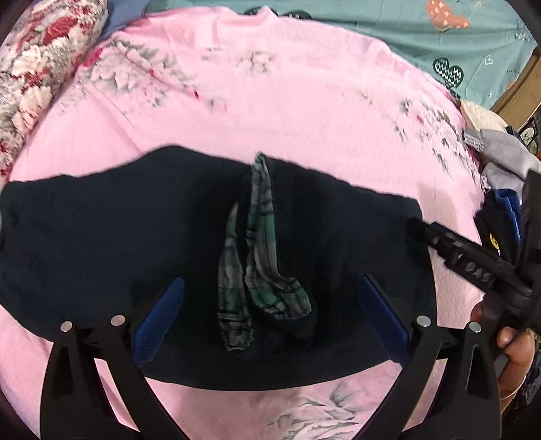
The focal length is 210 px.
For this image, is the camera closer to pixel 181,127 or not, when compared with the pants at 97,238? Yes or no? no
